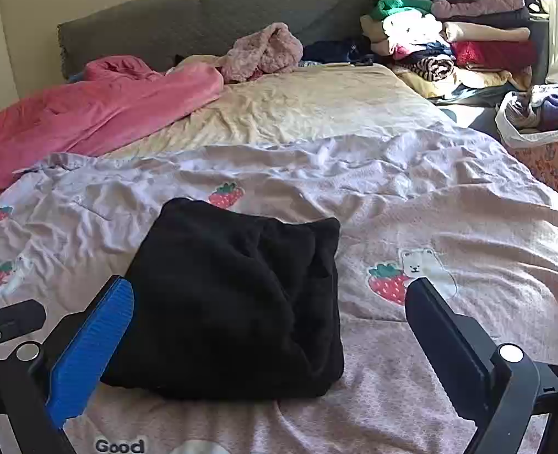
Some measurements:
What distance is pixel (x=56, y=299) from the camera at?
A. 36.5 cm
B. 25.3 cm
A. 36.5 cm

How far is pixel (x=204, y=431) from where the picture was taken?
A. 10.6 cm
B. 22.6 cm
B. 22.6 cm

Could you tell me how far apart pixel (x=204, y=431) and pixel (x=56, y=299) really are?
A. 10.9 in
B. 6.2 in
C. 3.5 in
A. 10.9 in

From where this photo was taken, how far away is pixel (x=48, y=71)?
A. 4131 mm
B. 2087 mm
B. 2087 mm

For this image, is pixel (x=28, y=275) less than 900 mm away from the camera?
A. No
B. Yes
B. Yes

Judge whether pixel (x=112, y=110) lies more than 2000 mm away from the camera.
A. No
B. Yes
A. No

